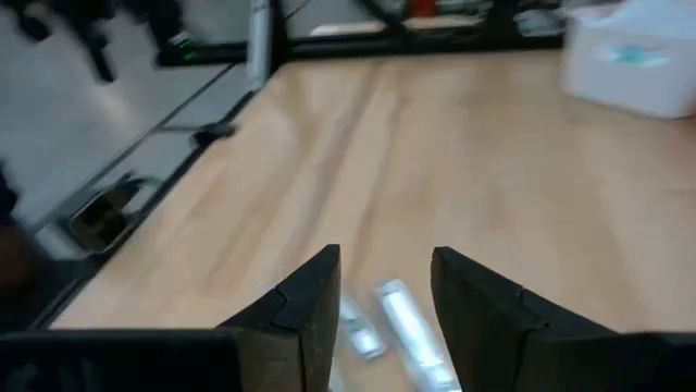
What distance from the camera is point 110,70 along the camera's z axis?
0.588 m

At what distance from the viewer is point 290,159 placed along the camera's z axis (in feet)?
1.296

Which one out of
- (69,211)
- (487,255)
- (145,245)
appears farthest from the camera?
(145,245)

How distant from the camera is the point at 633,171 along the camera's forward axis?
0.304 m

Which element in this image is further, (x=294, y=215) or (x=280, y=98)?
(x=280, y=98)

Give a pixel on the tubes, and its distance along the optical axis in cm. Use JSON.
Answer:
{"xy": [400, 318], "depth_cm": 22.6}

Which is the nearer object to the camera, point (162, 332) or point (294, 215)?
point (162, 332)

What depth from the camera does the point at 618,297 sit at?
0.736 feet

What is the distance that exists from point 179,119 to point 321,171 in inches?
10.95

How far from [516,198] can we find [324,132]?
230 mm

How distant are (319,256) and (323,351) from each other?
1.03 inches

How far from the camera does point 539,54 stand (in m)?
0.499

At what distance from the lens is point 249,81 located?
0.556 m

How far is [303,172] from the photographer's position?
0.374 meters

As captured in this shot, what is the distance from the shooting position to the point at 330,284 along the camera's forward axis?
0.081 metres

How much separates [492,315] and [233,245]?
27.4 centimetres

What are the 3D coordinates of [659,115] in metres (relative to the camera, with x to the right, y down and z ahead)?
(0.312, -0.082, 0.350)

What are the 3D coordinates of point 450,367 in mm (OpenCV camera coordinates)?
(60, 100, 206)
